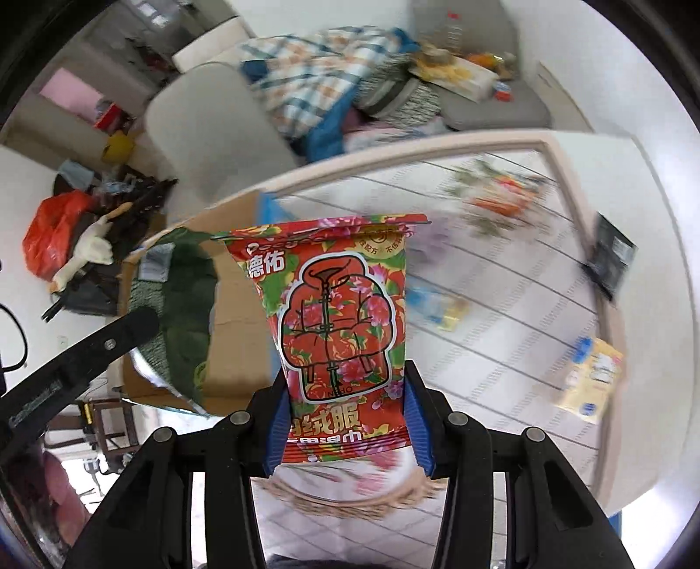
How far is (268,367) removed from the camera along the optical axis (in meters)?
0.350

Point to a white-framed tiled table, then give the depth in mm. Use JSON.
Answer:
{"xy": [503, 307], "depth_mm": 288}

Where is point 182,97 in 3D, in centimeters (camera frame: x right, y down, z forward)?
(-45.7, -55.3, 48.8)

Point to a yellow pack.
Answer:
(591, 377)

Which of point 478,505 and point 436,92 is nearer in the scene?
point 478,505

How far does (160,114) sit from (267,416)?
2.905ft

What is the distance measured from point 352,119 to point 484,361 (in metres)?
0.850

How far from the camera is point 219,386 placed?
14.63 inches

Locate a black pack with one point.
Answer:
[610,258]

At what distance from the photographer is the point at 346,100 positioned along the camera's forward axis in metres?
0.651

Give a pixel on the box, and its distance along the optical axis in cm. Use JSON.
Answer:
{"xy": [236, 333], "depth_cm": 37.8}

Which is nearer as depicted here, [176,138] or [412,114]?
[176,138]

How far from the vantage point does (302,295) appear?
108 mm

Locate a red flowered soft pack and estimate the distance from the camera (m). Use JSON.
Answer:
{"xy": [337, 315], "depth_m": 0.109}

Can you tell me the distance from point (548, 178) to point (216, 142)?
2.784ft

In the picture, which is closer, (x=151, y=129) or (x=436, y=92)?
(x=151, y=129)

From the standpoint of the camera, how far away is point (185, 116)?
54.5 cm

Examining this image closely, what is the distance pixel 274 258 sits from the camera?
10.4cm

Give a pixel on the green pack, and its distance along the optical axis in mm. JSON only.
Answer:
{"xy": [184, 315], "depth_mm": 147}

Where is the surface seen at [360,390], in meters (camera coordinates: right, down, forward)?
(0.006, 0.040, 0.111)

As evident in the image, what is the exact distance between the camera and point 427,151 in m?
0.346

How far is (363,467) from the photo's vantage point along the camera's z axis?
302mm

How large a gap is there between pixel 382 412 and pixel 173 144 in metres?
0.926
